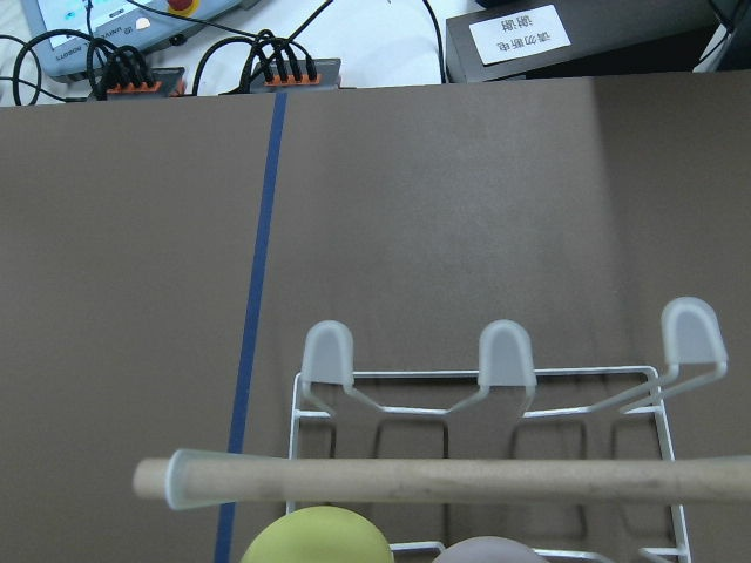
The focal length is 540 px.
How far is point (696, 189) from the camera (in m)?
0.384
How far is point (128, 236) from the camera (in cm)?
42.5
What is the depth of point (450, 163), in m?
0.414
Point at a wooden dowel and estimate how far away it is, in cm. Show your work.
Location: (232, 477)
Endpoints: (461, 460), (461, 502)
Apparent size = 502 - 460 = 42 px
Physical size ~ 1.3 cm
Depth = focal length * physical size / apparent size = 540 * 1.3 / 42 = 16.7 cm
